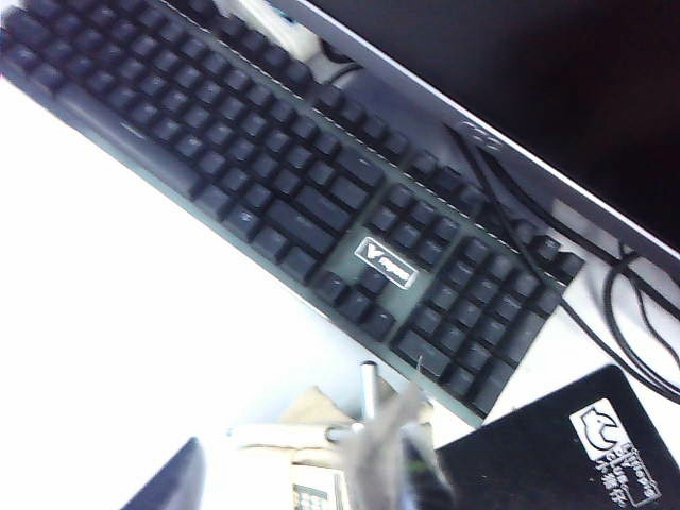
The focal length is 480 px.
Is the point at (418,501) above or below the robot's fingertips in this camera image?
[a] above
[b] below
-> [b]
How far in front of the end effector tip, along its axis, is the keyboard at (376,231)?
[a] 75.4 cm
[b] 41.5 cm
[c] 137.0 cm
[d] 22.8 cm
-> [d]
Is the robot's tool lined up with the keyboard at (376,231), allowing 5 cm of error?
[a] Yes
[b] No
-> [b]
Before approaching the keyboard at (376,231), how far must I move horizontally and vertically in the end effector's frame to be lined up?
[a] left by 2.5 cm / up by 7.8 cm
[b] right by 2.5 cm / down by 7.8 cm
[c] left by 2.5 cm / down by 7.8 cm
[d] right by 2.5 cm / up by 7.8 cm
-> [b]
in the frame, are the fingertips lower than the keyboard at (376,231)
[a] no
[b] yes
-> [b]
